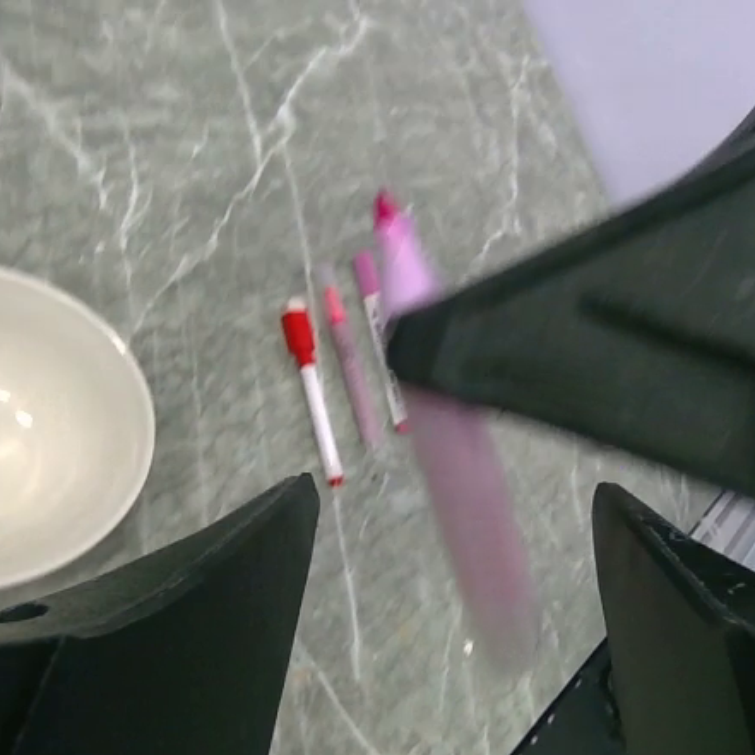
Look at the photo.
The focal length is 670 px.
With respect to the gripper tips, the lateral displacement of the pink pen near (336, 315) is 8.5 centimeters to the left.
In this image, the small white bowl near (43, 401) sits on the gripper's left.
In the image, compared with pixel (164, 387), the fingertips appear lower.
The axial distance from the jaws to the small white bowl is 9.8 centimeters.
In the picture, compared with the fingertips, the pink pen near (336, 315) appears higher.
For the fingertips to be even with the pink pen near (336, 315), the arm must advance 22.6 centimeters.
